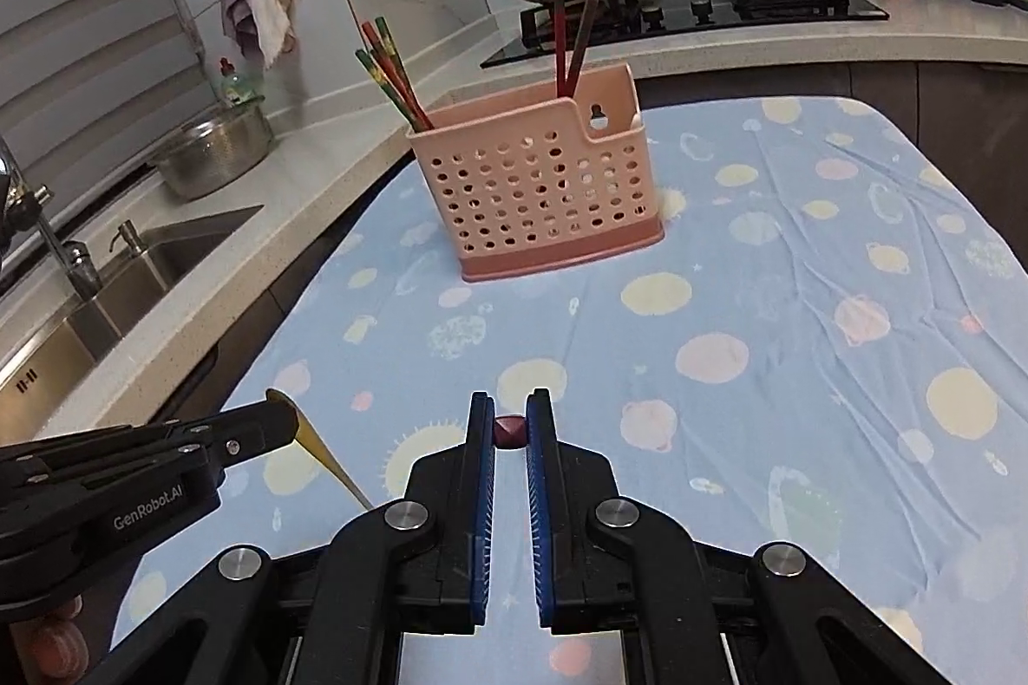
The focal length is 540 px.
Splitting the image down the middle, would the right piece hold more or less of the steel bowl @ column 221, row 142 than the left piece?
Answer:
Less
Which side of the tap do I nudge, left or right, so it ends up farther from the middle of the image?
Answer:
Right
